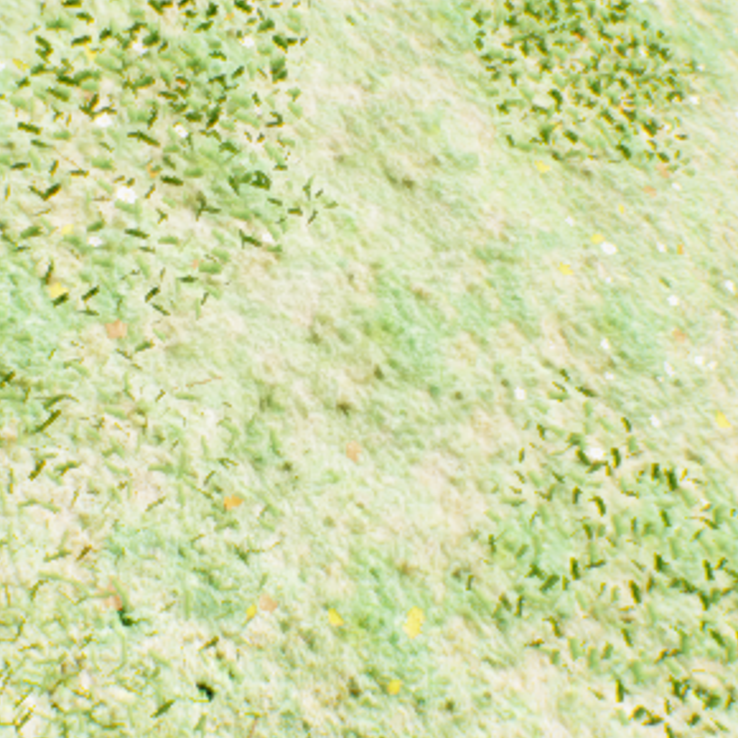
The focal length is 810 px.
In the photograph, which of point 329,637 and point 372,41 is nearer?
point 329,637

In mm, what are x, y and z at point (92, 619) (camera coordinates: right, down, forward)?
(-1130, 1006, 3281)

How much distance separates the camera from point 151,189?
4.04 m

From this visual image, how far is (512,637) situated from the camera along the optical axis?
13.3ft

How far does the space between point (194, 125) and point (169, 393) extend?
5.17 ft

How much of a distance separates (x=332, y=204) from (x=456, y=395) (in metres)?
1.25

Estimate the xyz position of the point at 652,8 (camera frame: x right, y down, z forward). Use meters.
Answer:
(2.22, -2.88, 6.54)

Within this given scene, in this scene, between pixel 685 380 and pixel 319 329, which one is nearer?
pixel 319 329

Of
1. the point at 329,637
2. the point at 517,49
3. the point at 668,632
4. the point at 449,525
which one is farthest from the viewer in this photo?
the point at 517,49

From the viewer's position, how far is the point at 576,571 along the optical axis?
4260mm

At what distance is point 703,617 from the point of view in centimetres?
451

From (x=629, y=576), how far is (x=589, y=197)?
7.83 feet

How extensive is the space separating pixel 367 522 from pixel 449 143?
248 centimetres

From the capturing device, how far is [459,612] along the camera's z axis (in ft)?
13.1

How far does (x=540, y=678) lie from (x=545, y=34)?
4264 mm

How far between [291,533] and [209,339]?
997 mm

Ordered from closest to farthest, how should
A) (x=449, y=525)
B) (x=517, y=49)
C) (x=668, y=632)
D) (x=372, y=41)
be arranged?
1. (x=449, y=525)
2. (x=668, y=632)
3. (x=372, y=41)
4. (x=517, y=49)

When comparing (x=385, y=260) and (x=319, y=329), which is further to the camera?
(x=385, y=260)

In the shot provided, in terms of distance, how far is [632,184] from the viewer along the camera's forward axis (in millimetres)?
5637

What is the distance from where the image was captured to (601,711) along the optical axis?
4109 millimetres

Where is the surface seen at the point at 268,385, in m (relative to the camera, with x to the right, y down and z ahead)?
(-0.51, 0.07, 3.98)

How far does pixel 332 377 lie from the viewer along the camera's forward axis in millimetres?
4139

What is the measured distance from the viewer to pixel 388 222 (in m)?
4.65
